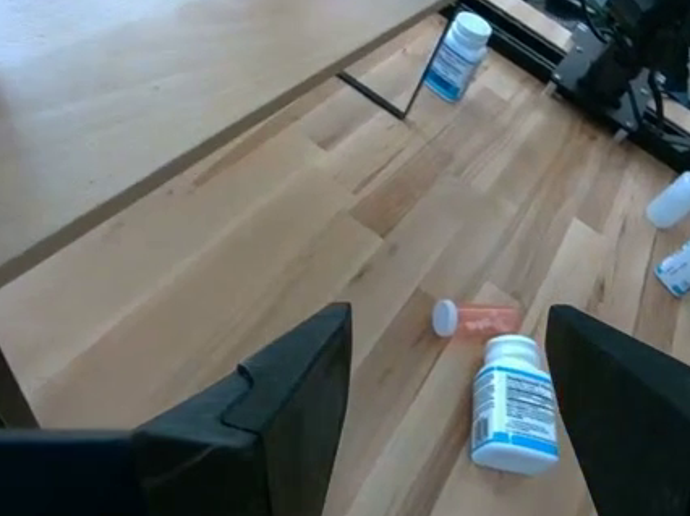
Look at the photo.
Q1. Is the white-capped bottle seen at (514, 401) less than 10 cm from where the fingers end? (yes/no)
A1. No

